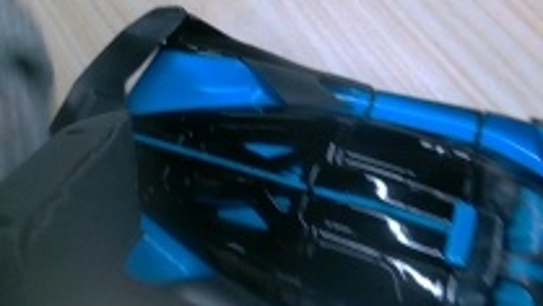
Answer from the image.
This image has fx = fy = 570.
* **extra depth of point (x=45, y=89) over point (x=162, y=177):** 3.5 centimeters
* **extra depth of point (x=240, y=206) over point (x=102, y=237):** 3.2 centimeters
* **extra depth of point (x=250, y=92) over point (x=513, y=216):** 2.2 centimeters
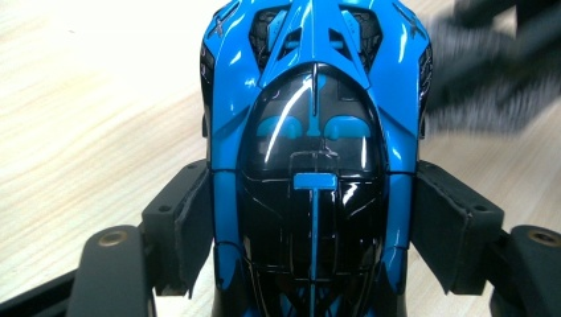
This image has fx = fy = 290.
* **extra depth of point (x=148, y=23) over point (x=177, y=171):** 5.9 centimeters
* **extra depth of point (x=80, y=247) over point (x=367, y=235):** 9.8 centimeters
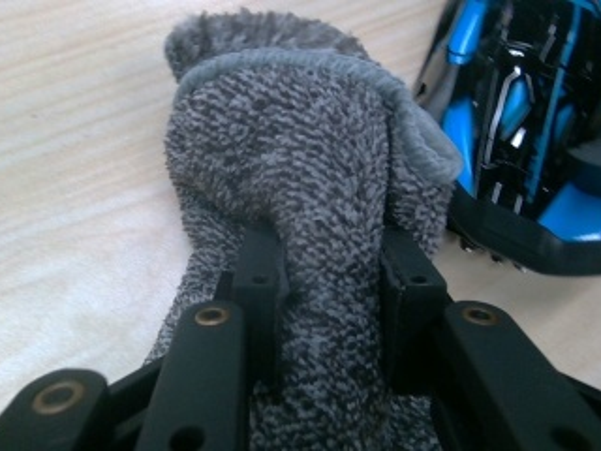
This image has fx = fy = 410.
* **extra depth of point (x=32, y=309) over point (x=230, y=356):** 5.1 centimeters
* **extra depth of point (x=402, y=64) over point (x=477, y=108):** 3.6 centimeters
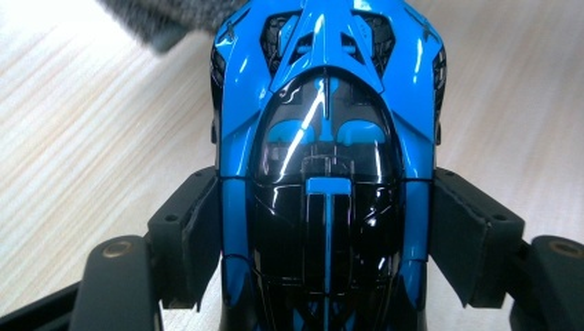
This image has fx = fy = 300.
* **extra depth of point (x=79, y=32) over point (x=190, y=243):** 11.3 centimeters
